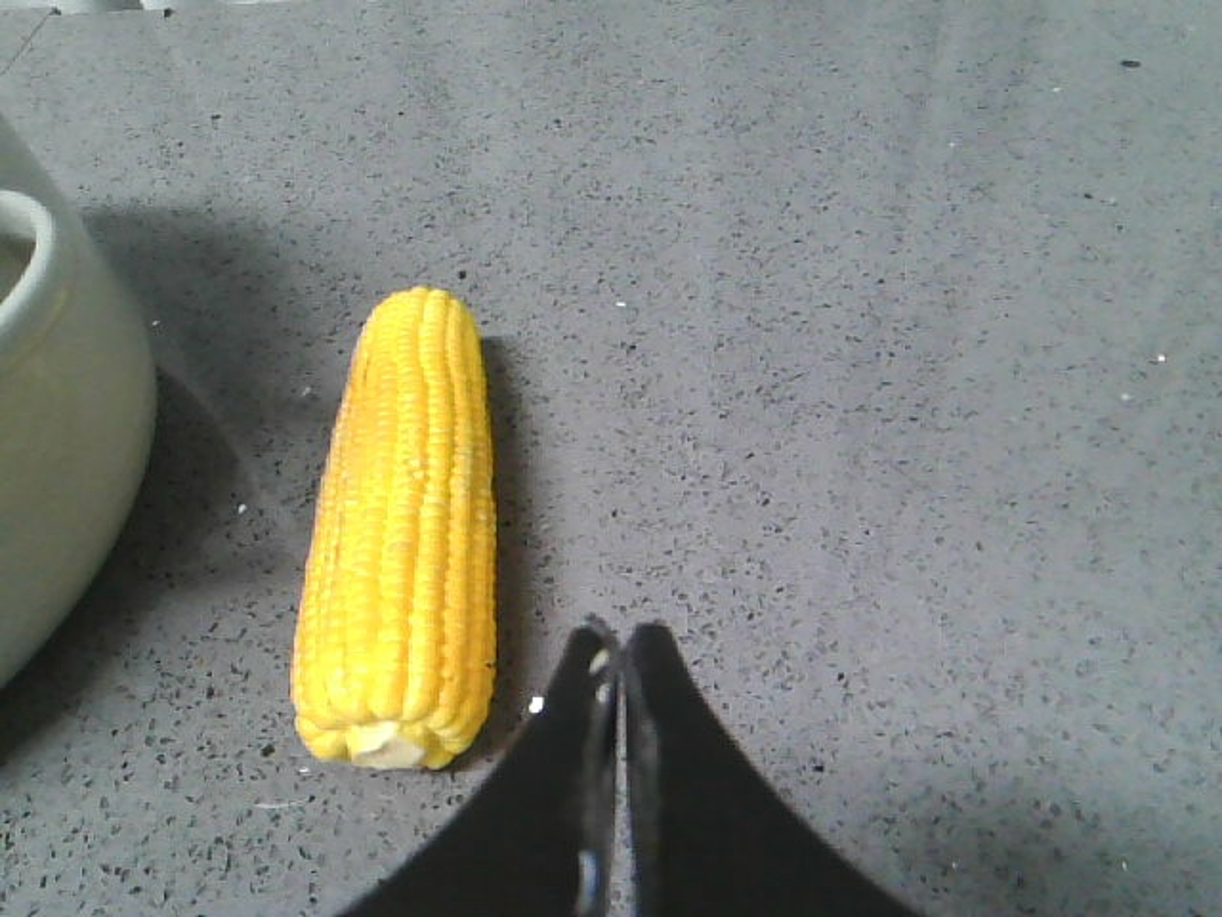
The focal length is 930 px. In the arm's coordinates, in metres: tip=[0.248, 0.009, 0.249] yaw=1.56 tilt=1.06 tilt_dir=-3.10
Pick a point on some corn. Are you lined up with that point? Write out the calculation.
Corn: at (403, 526)
Spot straight below the gripper: below the picture
Gap right in the picture ~ -0.065 m
Gap up in the picture ~ 0.092 m
Picture right, in the arm's axes = (cos(yaw), sin(yaw)) = (cos(1.56), sin(1.56)) = (0.011, 1.000)
Picture up, in the arm's axes = (-sin(yaw), cos(yaw)) = (-1.000, 0.011)
Move = gap right * picture right + gap up * picture up = -0.065 * (0.011, 1.000) + 0.092 * (-1.000, 0.011) = (-0.093, -0.064) m
Target = tip + move = (0.248, 0.009) + (-0.093, -0.064) = (0.155, -0.055) m
Distance to move = sqrt((-0.093)**2 + (-0.064)**2) = 0.113 m
Lined up (within 0.02 m)? 0.113 >= 0.02, so no
